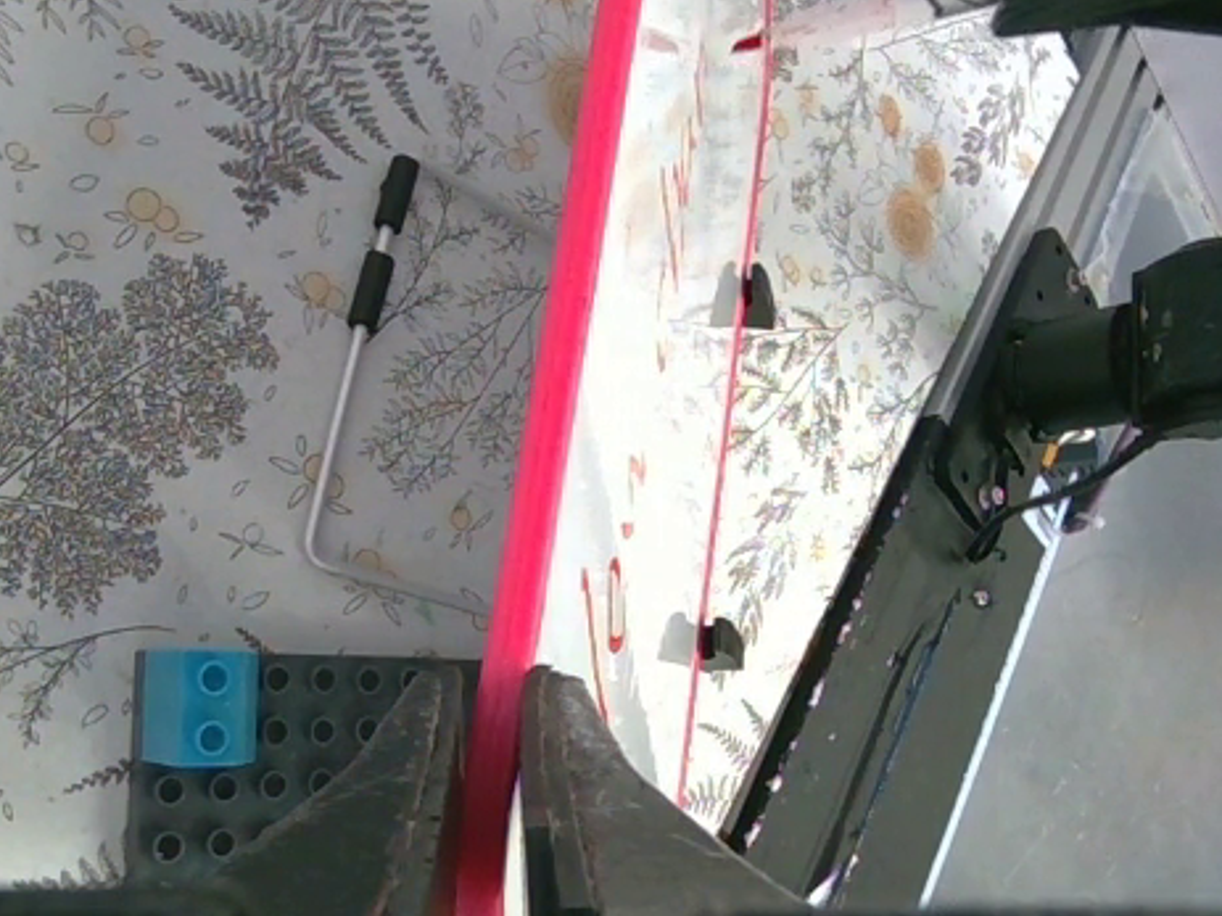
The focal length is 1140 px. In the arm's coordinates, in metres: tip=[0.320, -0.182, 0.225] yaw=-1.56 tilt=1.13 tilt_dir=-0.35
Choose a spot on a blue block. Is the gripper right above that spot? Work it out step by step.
Blue block: pixel (199, 685)
Going straight down, the gripper lands at: (64, 705)
Error right in the image ≈ 0.028 m
Error up in the image ≈ 0.006 m
Image right, in the arm's axes = (cos(yaw), sin(yaw)) = (cos(-1.56), sin(-1.56)) = (0.011, -1.000)
Image up, in the arm's axes = (-sin(yaw), cos(yaw)) = (1.000, 0.011)
Move = error right × image right + error up × image up = 0.028 × (0.011, -1.000) + 0.006 × (1.000, 0.011) = (0.006, -0.028) m
Goal = tip + move = (0.320, -0.182) + (0.006, -0.028) = (0.326, -0.210) m
Length of the move = √(0.006² + (-0.028)²) = 0.029 m
Lined up (within 0.02 m)? 0.029 ≥ 0.02, so no
